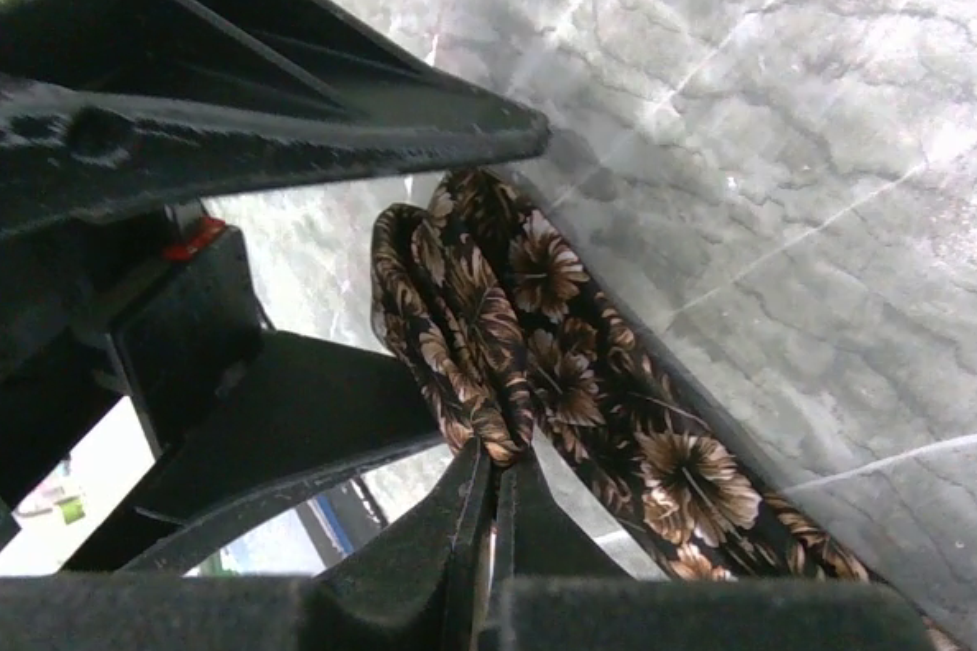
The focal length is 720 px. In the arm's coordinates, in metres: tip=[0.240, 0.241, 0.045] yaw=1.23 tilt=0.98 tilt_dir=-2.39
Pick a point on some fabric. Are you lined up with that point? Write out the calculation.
Fabric: at (502, 326)
Spot straight below the gripper: (584, 419)
Error right in the image ≈ -0.009 m
Error up in the image ≈ 0.025 m
Image right, in the arm's axes = (cos(yaw), sin(yaw)) = (cos(1.23), sin(1.23)) = (0.334, 0.942)
Image up, in the arm's axes = (-sin(yaw), cos(yaw)) = (-0.942, 0.334)
Move = error right × image right + error up × image up = -0.009 × (0.334, 0.942) + 0.025 × (-0.942, 0.334) = (-0.027, 0.000) m
Target = tip + move = (0.240, 0.241) + (-0.027, 0.000) = (0.213, 0.241) m
Length of the move = √((-0.027)² + 0.000²) = 0.027 m
Lined up (within 0.02 m)? 0.027 ≥ 0.02, so no
